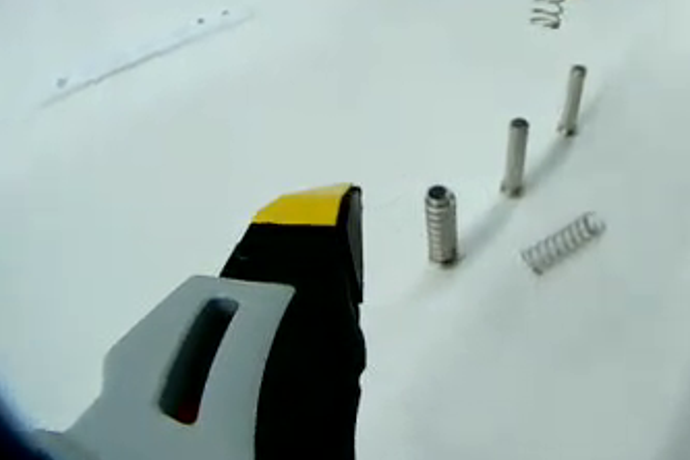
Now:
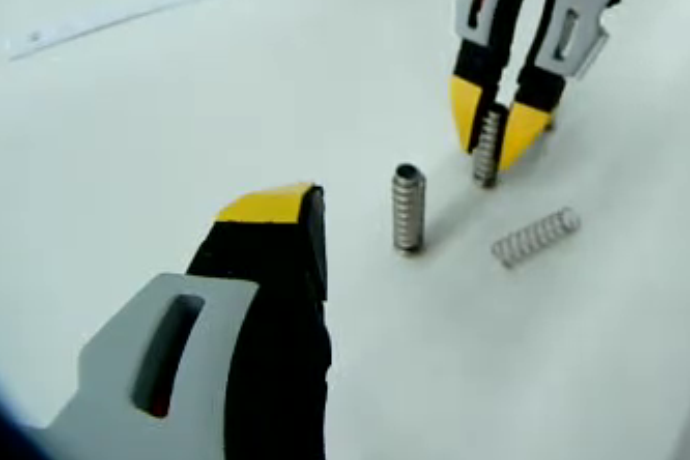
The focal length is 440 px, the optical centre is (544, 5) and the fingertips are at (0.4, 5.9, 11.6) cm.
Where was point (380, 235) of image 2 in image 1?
[415, 250]
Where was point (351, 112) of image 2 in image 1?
[377, 133]
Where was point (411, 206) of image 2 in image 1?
[443, 223]
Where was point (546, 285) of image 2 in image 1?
[573, 290]
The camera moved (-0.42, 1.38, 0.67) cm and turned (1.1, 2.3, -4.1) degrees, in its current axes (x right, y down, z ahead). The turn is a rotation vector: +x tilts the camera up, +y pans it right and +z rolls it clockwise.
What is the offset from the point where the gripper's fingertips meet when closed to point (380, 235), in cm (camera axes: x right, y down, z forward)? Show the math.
In image 1: (415, 250)
Lens distortion: too large to triangulate
Depth ~ 20.1 cm
Right of the camera ~ -8.8 cm
Down from the camera ~ 12.3 cm
Offset = (right, down, depth) - fingertips = (-8.8, 12.3, 20.1) - (0.4, 5.9, 11.6) = (-9.2, 6.4, 8.5) cm
Between the fingers? no
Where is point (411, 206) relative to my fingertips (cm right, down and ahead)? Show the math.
In image 1: (443, 223)
Lens distortion: too large to triangulate
Depth ~ 17.9 cm
Right of the camera ~ -6.1 cm
Down from the camera ~ 9.1 cm
Offset = (right, down, depth) - fingertips = (-6.1, 9.1, 17.9) - (0.4, 5.9, 11.6) = (-6.5, 3.2, 6.3) cm
Between the fingers? no
